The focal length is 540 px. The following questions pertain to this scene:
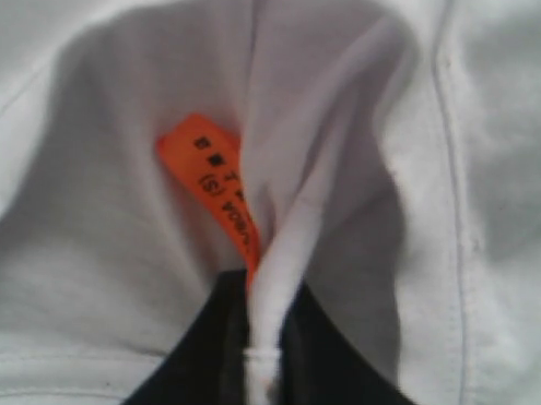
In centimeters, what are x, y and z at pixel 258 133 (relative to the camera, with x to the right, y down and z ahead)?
(-0.3, -1.6, 12.2)

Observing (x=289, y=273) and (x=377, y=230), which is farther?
(x=377, y=230)

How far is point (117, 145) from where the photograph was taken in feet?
0.410

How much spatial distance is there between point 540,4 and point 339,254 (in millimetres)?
73

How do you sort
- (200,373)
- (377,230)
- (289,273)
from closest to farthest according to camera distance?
(200,373), (289,273), (377,230)

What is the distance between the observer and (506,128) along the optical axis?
12.7 centimetres

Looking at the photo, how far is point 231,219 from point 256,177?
12 mm

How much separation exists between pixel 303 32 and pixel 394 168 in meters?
0.038

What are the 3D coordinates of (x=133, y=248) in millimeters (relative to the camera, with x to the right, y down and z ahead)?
(-33, 11, 131)

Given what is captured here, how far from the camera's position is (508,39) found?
123 millimetres

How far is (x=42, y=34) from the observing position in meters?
0.119

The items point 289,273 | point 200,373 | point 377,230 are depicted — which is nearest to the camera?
point 200,373

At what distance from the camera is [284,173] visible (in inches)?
4.77

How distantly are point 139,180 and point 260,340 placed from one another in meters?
0.050

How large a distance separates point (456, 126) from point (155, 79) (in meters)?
0.071

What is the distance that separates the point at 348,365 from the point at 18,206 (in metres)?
0.087

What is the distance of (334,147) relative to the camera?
0.123m

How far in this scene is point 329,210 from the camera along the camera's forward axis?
12.6 cm

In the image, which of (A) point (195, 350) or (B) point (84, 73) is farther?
(B) point (84, 73)

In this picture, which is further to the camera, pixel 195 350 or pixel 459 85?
pixel 459 85

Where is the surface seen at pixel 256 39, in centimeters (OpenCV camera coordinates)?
(-0.3, -3.7, 11.9)

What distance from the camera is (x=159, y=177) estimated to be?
125 millimetres

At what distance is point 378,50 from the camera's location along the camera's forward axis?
12.1 centimetres
